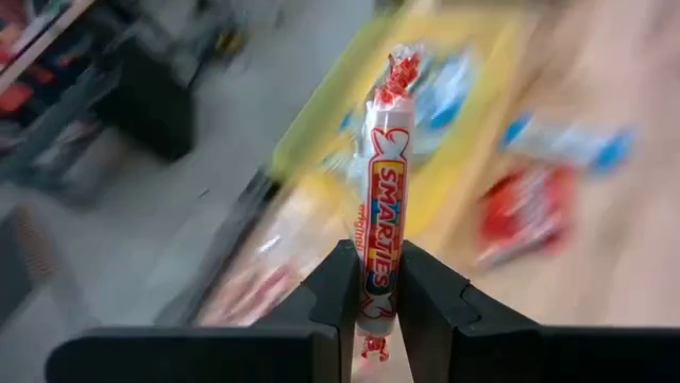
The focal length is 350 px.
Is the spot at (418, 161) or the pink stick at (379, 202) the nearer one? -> The pink stick at (379, 202) is closer to the camera.
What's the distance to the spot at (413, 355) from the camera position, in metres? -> Close to 0.082 m.
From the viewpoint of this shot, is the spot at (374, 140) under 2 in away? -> No.
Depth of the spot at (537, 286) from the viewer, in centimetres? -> Roughly 27.1 cm.
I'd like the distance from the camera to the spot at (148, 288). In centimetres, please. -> Roughly 179.4 cm.
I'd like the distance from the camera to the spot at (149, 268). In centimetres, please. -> 187.1 cm or so.
